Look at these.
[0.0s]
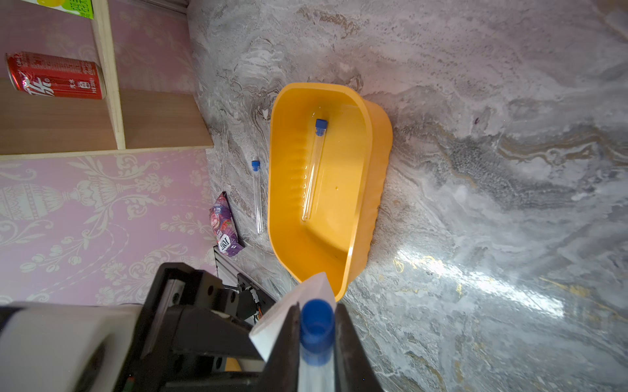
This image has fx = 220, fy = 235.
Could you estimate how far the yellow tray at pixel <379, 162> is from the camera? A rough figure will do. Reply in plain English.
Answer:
The yellow tray at pixel <379, 162> sits 9 inches from the camera.
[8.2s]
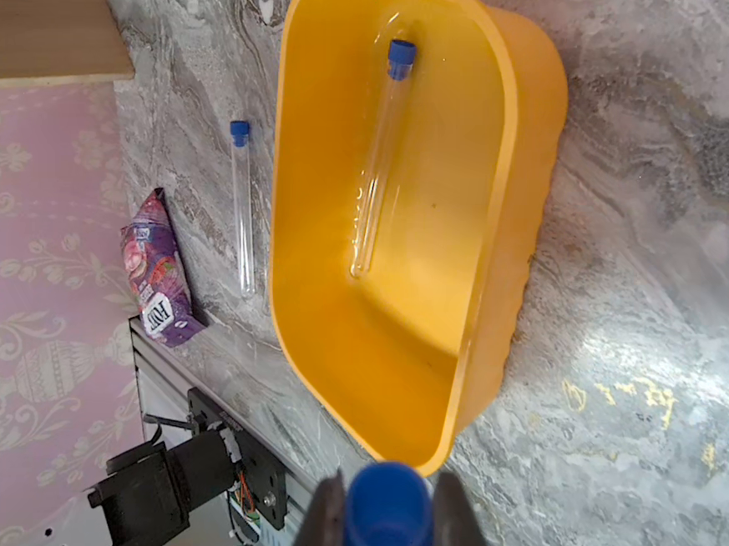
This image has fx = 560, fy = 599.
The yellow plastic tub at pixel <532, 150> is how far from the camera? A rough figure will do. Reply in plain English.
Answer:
Relative to the camera, the yellow plastic tub at pixel <532, 150> sits at a depth of 9 inches.
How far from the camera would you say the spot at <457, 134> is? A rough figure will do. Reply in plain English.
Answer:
The camera depth at the spot at <457, 134> is 12 inches.
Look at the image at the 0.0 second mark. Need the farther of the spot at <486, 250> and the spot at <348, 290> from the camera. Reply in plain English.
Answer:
Ranking the spot at <486, 250> and the spot at <348, 290> by depth, the farther comes out as the spot at <348, 290>.
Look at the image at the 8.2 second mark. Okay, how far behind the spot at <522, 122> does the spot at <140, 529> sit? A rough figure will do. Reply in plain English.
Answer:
Along the optical axis, the spot at <140, 529> lies beyond the spot at <522, 122> by 14 inches.
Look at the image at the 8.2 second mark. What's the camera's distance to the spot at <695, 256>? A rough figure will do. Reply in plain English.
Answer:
From the lens, the spot at <695, 256> is about 9 inches away.
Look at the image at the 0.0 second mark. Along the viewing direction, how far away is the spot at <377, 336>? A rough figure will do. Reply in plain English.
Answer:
The camera's distance to the spot at <377, 336> comes out to 12 inches.
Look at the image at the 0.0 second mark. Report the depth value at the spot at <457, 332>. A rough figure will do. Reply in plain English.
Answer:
Looking through the camera, the spot at <457, 332> is about 9 inches away.
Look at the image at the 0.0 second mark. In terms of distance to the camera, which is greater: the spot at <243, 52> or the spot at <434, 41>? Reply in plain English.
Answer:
Of the spot at <243, 52> and the spot at <434, 41>, the one with the larger depth is the spot at <243, 52>.
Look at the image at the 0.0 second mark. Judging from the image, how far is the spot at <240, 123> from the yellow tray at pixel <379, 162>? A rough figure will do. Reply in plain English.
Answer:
The 3D distance between the spot at <240, 123> and the yellow tray at pixel <379, 162> comes to 15 inches.
